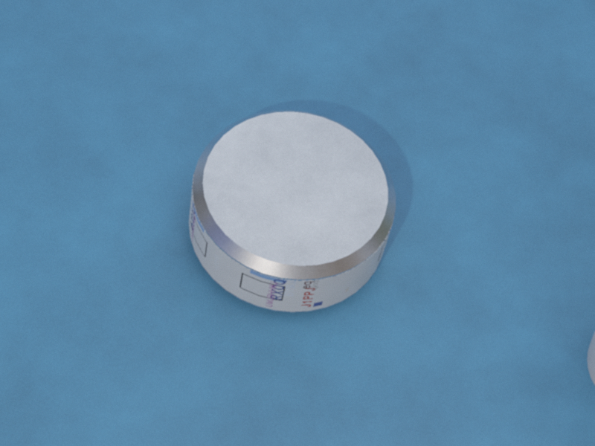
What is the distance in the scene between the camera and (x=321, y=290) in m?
0.565

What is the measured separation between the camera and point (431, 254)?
0.606 meters

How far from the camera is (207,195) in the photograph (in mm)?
566

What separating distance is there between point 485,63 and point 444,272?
0.122 meters

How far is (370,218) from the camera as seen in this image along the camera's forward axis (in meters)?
0.570

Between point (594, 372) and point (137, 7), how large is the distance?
10.72 inches

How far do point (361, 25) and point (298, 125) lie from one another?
10.3 cm

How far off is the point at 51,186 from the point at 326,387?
149 mm

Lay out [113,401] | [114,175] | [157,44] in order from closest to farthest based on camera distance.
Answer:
[113,401], [114,175], [157,44]

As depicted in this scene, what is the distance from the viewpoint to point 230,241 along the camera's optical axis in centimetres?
55.6

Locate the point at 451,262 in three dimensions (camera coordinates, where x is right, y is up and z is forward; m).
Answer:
(0.067, -0.017, 0.605)

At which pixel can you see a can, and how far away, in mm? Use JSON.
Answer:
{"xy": [291, 210], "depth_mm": 567}

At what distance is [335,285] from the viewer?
1.855 feet

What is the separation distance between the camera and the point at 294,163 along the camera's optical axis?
58.0cm

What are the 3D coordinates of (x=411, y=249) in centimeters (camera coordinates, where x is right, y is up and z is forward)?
(5.0, -1.2, 60.6)

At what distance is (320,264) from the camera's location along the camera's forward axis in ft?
1.821

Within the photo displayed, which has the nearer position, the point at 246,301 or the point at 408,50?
the point at 246,301

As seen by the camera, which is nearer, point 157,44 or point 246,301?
point 246,301
